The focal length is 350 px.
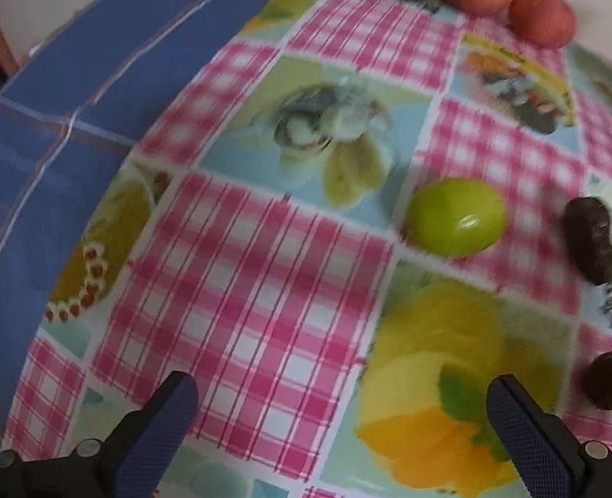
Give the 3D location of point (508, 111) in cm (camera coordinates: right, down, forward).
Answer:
(14.4, -10.3, 20.7)

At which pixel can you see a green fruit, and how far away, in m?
(456, 217), 0.141 m

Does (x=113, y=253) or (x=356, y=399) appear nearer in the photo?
(x=356, y=399)

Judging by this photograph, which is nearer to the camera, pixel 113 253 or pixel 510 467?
pixel 510 467

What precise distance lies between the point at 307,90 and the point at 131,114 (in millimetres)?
122

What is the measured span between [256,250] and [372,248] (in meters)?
0.06

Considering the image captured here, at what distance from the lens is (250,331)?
153mm

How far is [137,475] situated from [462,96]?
0.27 meters

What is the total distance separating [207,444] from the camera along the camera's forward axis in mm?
133

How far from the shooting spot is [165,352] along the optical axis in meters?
0.15

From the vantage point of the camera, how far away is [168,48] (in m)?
0.24

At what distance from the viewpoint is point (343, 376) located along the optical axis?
5.72 inches

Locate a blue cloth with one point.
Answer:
(23, 146)

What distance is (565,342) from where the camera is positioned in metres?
0.15

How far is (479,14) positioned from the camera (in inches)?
10.30

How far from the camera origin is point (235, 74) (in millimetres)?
220

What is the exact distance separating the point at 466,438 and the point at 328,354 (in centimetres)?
7.8

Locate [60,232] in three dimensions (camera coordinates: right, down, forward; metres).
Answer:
(-0.152, -0.013, 0.175)

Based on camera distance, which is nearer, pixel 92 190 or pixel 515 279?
pixel 515 279
